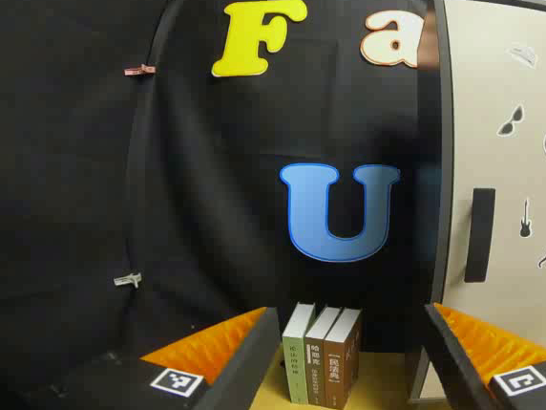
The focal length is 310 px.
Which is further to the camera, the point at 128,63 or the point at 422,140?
the point at 128,63

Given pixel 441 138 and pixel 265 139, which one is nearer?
pixel 441 138

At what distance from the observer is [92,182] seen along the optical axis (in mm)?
706

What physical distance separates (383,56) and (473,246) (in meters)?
0.721

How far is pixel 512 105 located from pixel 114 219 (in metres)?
0.940

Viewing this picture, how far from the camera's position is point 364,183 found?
817 millimetres

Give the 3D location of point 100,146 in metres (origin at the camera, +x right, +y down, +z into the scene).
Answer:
(-0.479, -0.153, 0.725)

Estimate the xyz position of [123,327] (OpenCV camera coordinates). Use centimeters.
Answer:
(-47.3, 42.1, 77.8)

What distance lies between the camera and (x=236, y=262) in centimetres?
89.8

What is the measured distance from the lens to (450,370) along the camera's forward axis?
0.290 ft

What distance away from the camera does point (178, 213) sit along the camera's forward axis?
89.3cm

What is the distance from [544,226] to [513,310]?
15.0 centimetres

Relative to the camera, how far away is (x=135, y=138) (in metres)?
0.835

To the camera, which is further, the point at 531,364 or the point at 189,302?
the point at 189,302

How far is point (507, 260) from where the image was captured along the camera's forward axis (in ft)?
1.035

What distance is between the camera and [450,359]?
9.1 centimetres

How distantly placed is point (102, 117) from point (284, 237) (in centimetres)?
64.2

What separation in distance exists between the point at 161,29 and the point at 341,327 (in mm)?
1103

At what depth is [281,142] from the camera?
2.789ft

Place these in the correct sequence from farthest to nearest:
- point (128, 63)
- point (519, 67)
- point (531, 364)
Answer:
point (128, 63) > point (519, 67) > point (531, 364)

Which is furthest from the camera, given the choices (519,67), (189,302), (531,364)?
(189,302)

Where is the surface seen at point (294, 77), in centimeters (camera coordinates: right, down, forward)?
(4.9, -41.8, 82.2)

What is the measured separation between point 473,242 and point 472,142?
148mm
